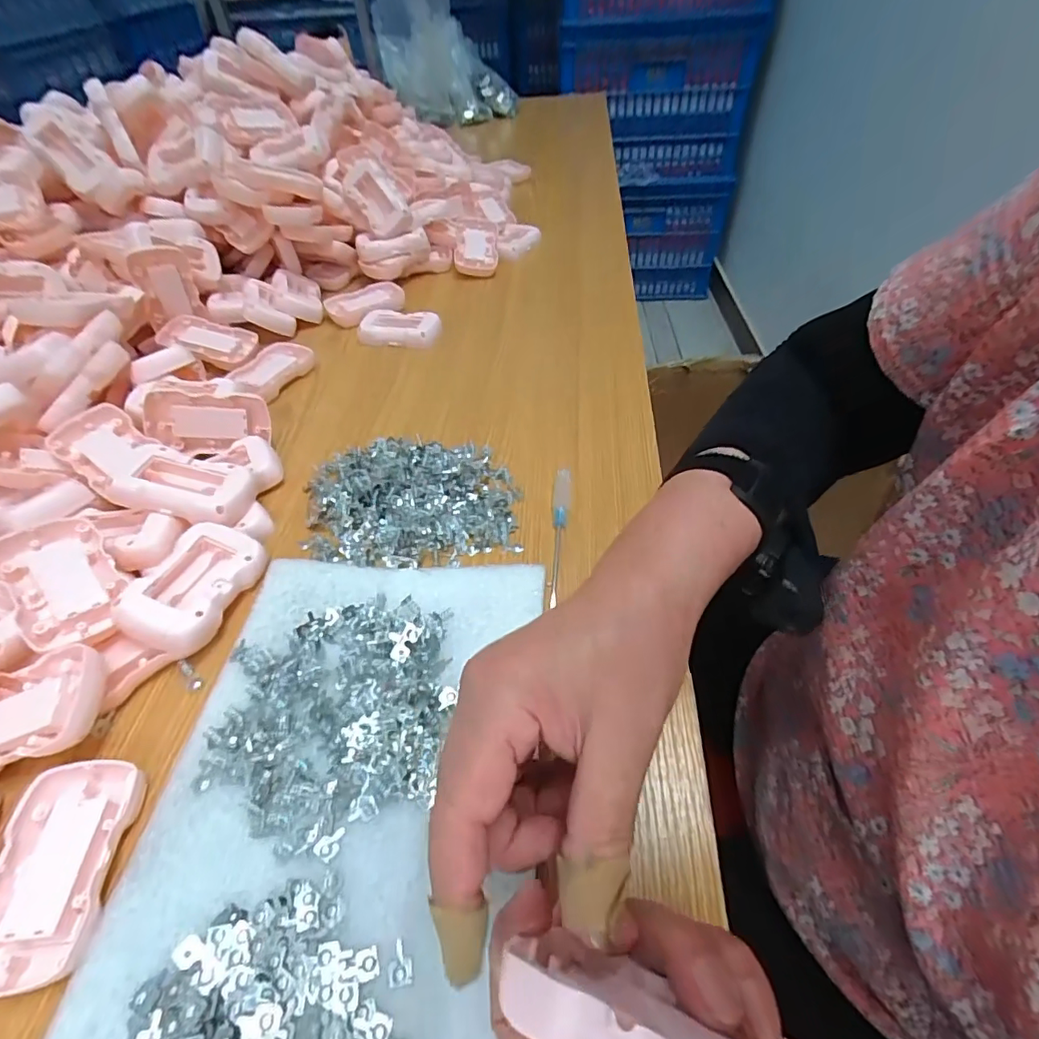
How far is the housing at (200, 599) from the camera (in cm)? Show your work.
Edges: (236, 529), (143, 647)
Physical size ≈ 9.5 cm
Size in pixels = √((236 − 143)² + (647 − 529)²) = 150 px
Focal length ≈ 520 px
Distance = focal length × physical size / size in pixels = 520 × 9.5 / 150 = 32.9 cm
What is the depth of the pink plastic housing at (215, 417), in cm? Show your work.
Edges: (143, 418), (271, 427)
Physical size ≈ 10.4 cm
Size in pixels = √((271 − 143)² + (427 − 418)²) = 128 px
Distance = focal length × physical size / size in pixels = 520 × 10.4 / 128 = 42.2 cm
